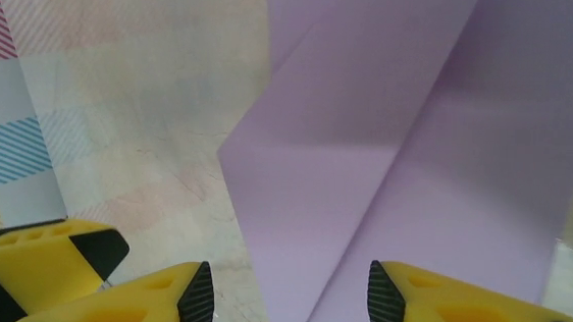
How far is the light-purple paper sheet seen at column 416, row 133 laterally from where the fingertips are? Use a full sentence.
The horizontal offset in the image from the tool tip to the light-purple paper sheet seen at column 416, row 133 is 3.5 cm right.
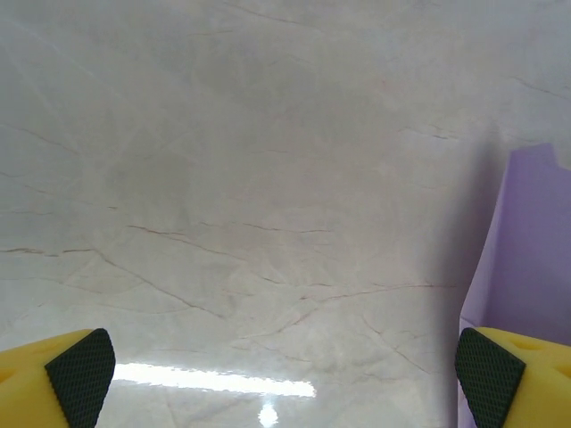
How far is the lavender paper seen at column 520, row 289 laterally from where the fingertips are? Use a full sentence.
The horizontal offset in the image from the tool tip to the lavender paper seen at column 520, row 289 is 14.8 cm right.
